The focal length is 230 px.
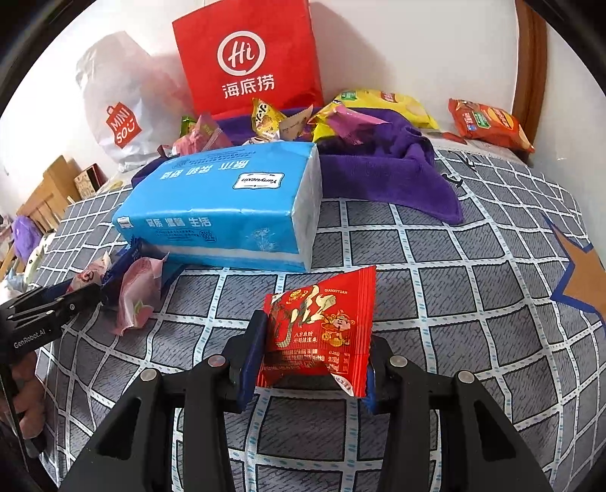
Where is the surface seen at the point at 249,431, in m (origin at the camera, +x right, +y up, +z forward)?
(-0.027, -0.082, 0.086)

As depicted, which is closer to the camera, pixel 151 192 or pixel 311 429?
pixel 311 429

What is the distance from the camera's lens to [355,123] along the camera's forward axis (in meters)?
0.201

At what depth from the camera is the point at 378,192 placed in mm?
185

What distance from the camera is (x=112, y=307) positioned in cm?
14.2

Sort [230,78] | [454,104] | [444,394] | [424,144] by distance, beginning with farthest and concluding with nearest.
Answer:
[454,104] > [230,78] > [424,144] > [444,394]

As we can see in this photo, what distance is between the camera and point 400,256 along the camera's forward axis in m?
0.149

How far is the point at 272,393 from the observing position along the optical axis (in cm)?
10.1

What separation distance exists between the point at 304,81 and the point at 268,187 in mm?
288

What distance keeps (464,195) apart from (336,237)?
13.6 cm

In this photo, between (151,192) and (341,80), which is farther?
(341,80)

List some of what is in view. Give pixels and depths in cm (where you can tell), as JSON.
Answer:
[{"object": "tissue pack", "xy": [227, 201], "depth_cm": 11.8}, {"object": "orange chip bag", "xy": [489, 121]}, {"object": "bedspread", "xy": [455, 284], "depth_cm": 12.8}, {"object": "red snack packet", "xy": [322, 314], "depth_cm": 9.2}]

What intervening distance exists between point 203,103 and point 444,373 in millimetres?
488

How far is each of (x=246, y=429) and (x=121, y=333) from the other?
4.68 inches

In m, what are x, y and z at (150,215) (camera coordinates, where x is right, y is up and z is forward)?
(-0.103, 0.028, 0.127)

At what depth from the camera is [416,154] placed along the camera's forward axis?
0.570 feet

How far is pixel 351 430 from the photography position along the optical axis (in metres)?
0.083

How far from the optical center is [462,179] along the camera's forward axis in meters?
0.200
